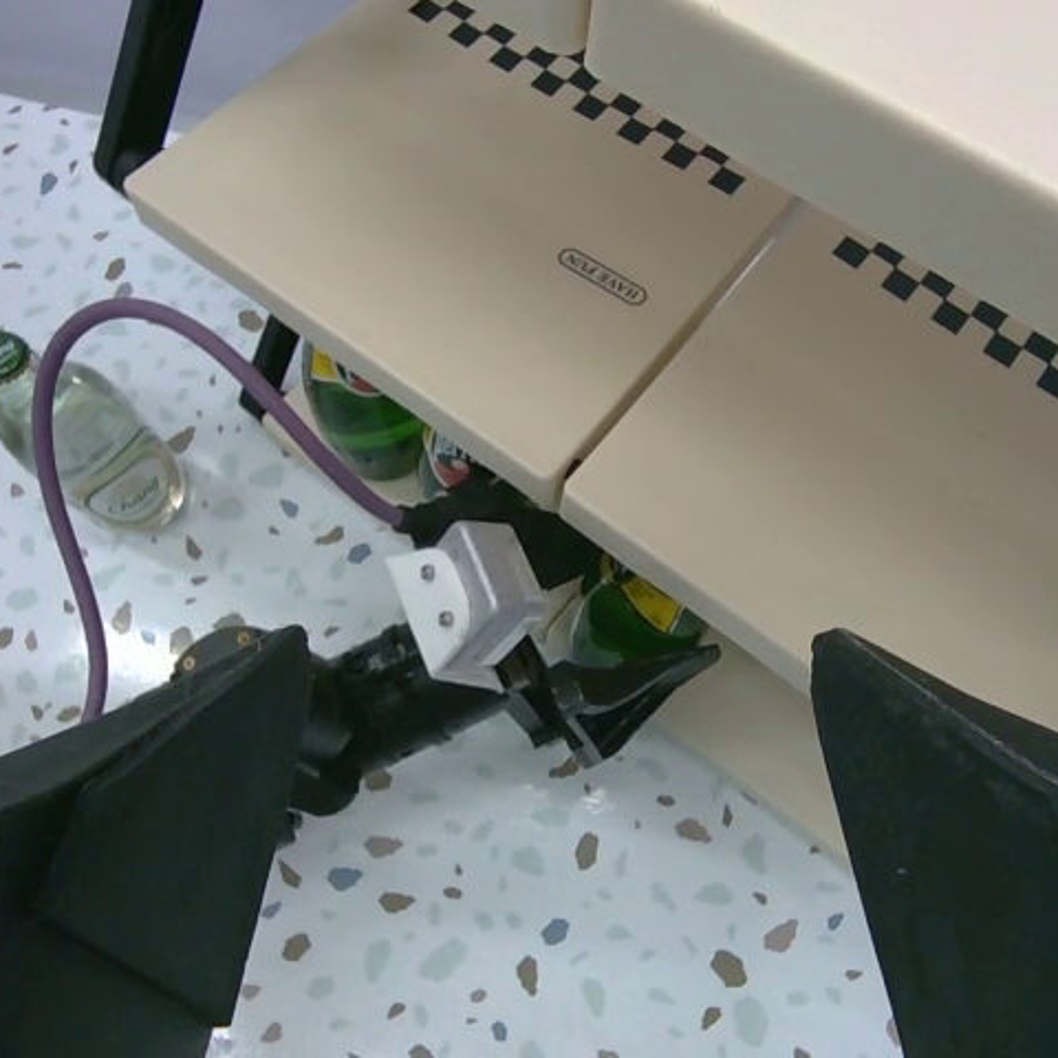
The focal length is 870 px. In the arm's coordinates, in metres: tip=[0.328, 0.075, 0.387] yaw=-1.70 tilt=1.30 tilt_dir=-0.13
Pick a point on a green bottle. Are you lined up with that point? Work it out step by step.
Green bottle: pixel (364, 424)
Going straight down, the gripper lands at: (553, 846)
Offset right in the image ≈ -0.107 m
Offset up in the image ≈ 0.210 m
Image right, in the arm's axes = (cos(yaw), sin(yaw)) = (cos(-1.70), sin(-1.70)) = (-0.129, -0.992)
Image up, in the arm's axes = (-sin(yaw), cos(yaw)) = (0.992, -0.129)
Move = offset right × image right + offset up × image up = -0.107 × (-0.129, -0.992) + 0.210 × (0.992, -0.129) = (0.222, 0.079) m
Goal = tip + move = (0.328, 0.075) + (0.222, 0.079) = (0.550, 0.154) m
Distance to move = √(0.222² + 0.079²) = 0.236 m
Lined up (within 0.02 m)? 0.236 ≥ 0.02, so no
